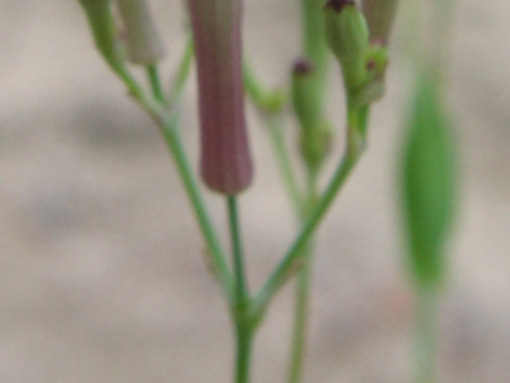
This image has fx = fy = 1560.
**Give an estimate of the distance between the thin stem at pixel (182,167) and the blurred leaf at pixel (429,183). Answer in a sentence.**
They're about 1.4 inches apart.

**For the point at (106,240) and the thin stem at pixel (182,167), whose distance to the camera is larger? Answer in a sentence.**
It would be the point at (106,240).

**the depth at the blurred leaf? Tell me briefly.**
Maybe 3.8 inches.

**Judging from the image, how far is the point at (214,17) from the point at (165,282)? Tell me briefly.**
roughly 2.9 inches

**Using depth, how far is the point at (363,229) from the point at (106,240)? Answer in a sentence.**
I'd say 0.9 inches.

**I'd like the distance from the camera to the point at (165,282). Tell me briefly.**
5.1 inches, roughly.

**distance from camera to the point at (214,17)? Tell me briefly.**
Approximately 2.3 inches.

**camera to the point at (363,229) distance pls
Answer in a sentence.**
The camera is 5.3 inches from the point at (363,229).

